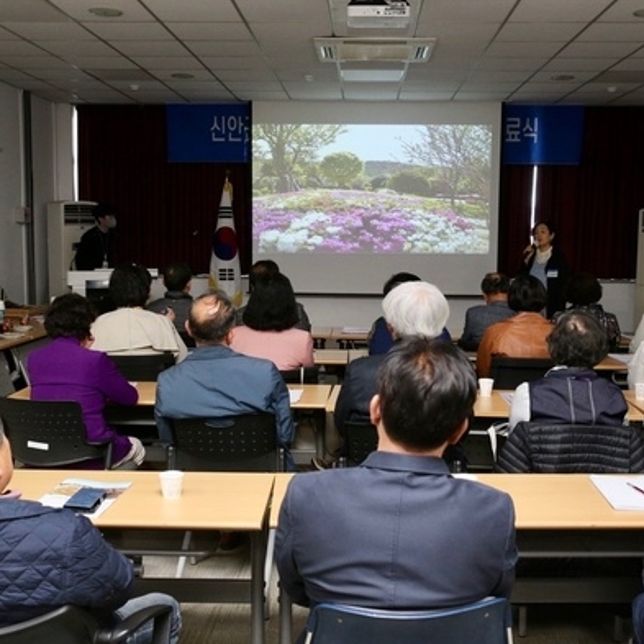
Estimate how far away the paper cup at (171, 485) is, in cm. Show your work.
Endpoints: (171, 470), (171, 500)
Physical size ≈ 8.7 cm
Size in the image = 500 − 470 = 30 px
Focal length ≈ 810 px
Depth = focal length × physical size / size in the image = 810 × 8.7 / 30 = 234.9 cm
